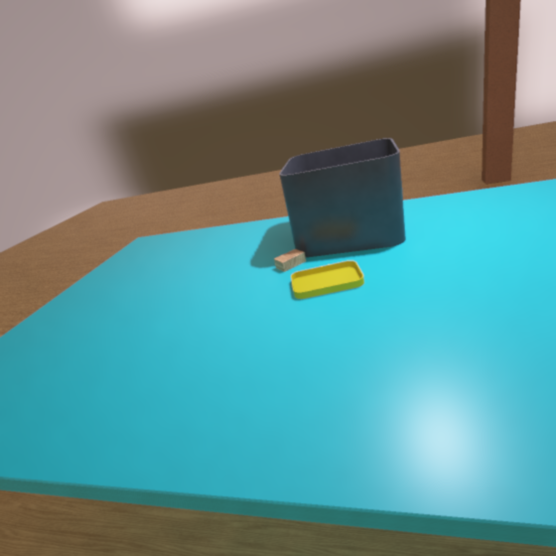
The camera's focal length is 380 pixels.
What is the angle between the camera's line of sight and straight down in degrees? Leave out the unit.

64

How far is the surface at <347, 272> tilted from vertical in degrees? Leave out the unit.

89

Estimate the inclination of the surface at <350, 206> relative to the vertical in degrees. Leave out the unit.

0

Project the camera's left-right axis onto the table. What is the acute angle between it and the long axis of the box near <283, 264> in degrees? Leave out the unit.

34

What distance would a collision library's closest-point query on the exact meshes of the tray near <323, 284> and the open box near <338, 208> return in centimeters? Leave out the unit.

7.8

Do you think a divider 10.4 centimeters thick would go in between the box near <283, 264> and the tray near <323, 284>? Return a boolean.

false

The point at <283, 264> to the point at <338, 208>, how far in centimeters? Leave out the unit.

17.6

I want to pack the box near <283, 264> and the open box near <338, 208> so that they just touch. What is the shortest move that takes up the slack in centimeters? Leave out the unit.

0.9

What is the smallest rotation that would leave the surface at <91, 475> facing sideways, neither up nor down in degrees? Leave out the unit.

90

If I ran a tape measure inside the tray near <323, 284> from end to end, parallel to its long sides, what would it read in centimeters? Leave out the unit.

14.0

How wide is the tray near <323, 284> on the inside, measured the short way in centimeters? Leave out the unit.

9.4

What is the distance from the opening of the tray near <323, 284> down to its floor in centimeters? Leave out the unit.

1.4

